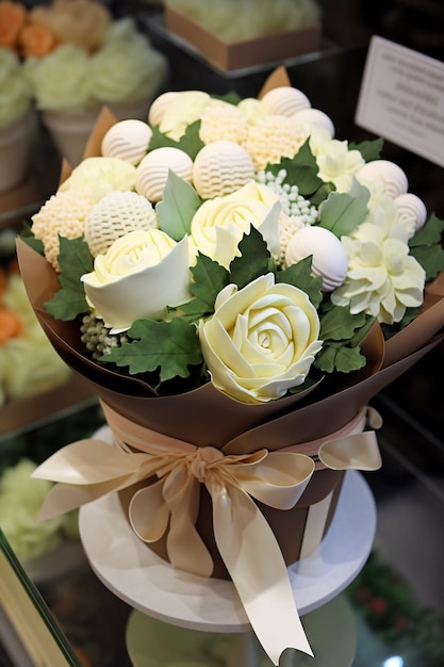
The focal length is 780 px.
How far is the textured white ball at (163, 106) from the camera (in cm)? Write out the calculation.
Endpoints: (175, 91), (151, 126)
Real span ~ 4.1 cm
Span in pixels = sqrt((175 - 151)**2 + (126 - 91)**2) = 42 px
Distance from the camera = focal length * real span / span in pixels = 780 * 4.1 / 42 = 76.1 cm
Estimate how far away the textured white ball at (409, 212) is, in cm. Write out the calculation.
Endpoints: (399, 195), (422, 227)
Real span ~ 3.4 cm
Span in pixels = sqrt((422 - 399)**2 + (227 - 195)**2) = 39 px
Distance from the camera = focal length * real span / span in pixels = 780 * 3.4 / 39 = 68.0 cm
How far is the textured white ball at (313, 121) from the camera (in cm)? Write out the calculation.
Endpoints: (292, 116), (335, 132)
Real span ~ 4.3 cm
Span in pixels = sqrt((335 - 292)**2 + (132 - 116)**2) = 46 px
Distance from the camera = focal length * real span / span in pixels = 780 * 4.3 / 46 = 72.9 cm
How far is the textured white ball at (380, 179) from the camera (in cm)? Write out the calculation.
Endpoints: (359, 169), (407, 192)
Real span ~ 4.7 cm
Span in pixels = sqrt((407 - 359)**2 + (192 - 169)**2) = 53 px
Distance from the camera = focal length * real span / span in pixels = 780 * 4.7 / 53 = 69.2 cm
